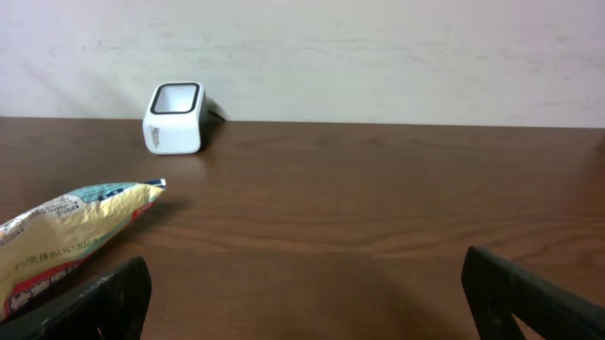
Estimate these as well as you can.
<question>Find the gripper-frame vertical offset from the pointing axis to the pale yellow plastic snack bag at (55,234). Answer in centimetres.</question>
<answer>The up/down move of the end effector in its own frame that lines it up with the pale yellow plastic snack bag at (55,234) is 8.2 centimetres down.</answer>
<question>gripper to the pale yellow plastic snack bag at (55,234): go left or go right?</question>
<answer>Hmm, left.</answer>
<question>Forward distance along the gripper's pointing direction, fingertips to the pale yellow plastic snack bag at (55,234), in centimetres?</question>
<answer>The pale yellow plastic snack bag at (55,234): 13.2 centimetres.</answer>
